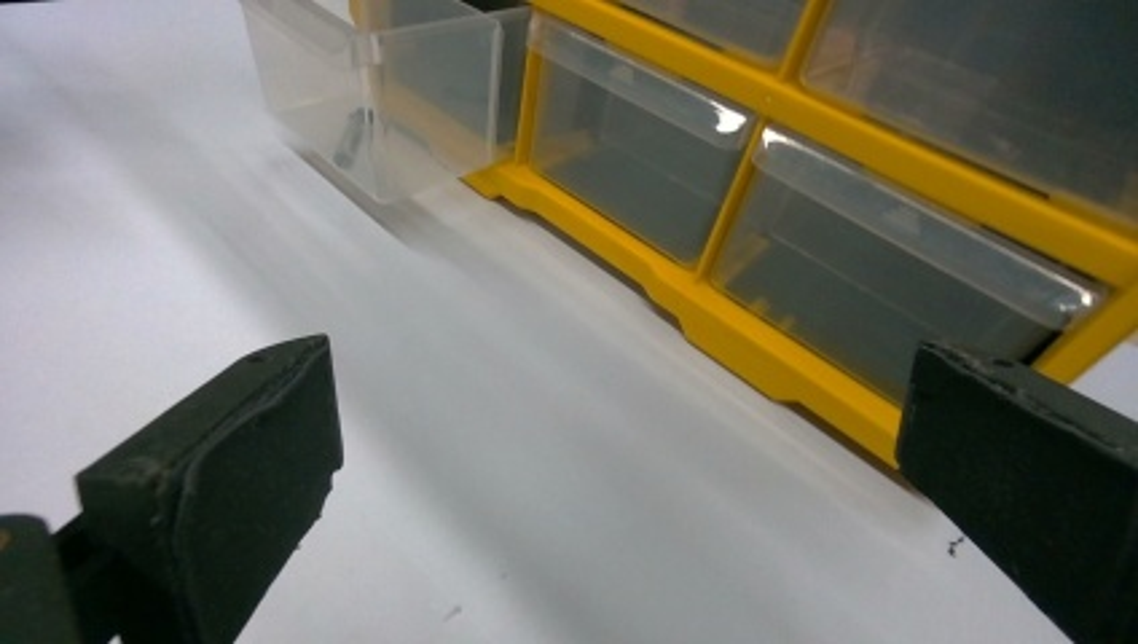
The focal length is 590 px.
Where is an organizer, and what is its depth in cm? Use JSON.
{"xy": [390, 73], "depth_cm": 23.6}
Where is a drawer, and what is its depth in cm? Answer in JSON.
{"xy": [862, 269], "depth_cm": 22.1}
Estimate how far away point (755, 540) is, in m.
0.21
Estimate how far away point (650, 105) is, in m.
0.24
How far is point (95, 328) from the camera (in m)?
0.23
